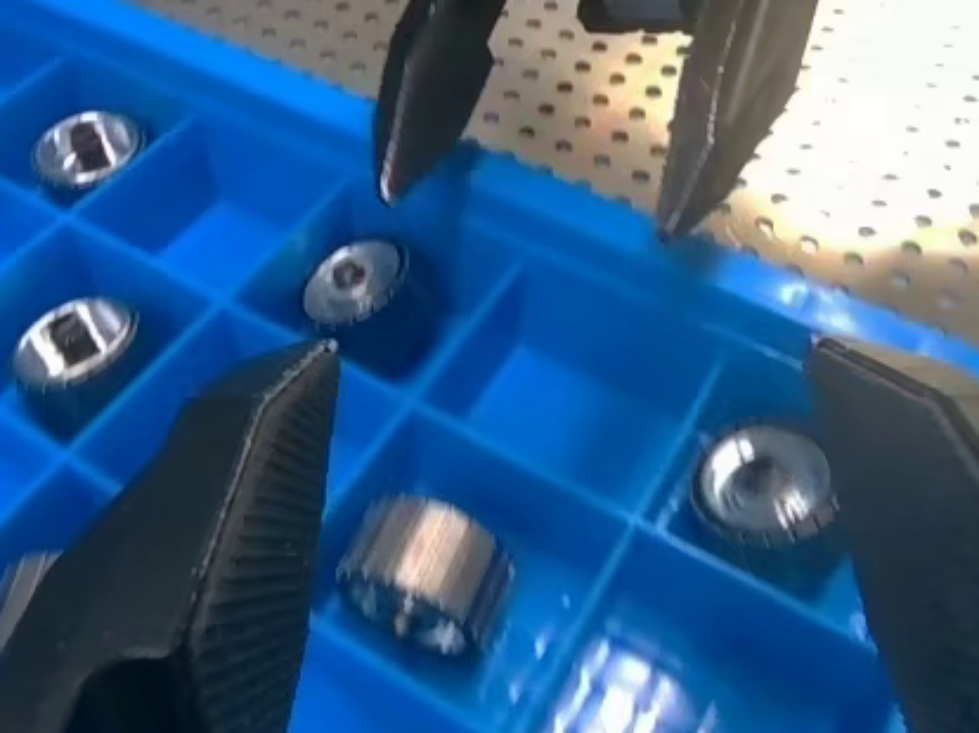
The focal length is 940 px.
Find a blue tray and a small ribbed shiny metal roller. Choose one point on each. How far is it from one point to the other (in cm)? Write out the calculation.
Blue tray: at (656, 698), depth ≈ 19.7 cm
Small ribbed shiny metal roller: at (426, 573), depth ≈ 18.9 cm
Gap in the image plane ≈ 5.7 cm
Depth gap = 19.7 - 18.9 = 0.8 cm
Straight-line distance = sqrt(gap in the image plane^2 + depth gap^2) = sqrt(5.7^2 + 0.8^2) = 5.8 cm
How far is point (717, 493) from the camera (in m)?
0.212
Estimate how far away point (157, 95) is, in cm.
27.9
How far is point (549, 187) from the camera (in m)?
0.233
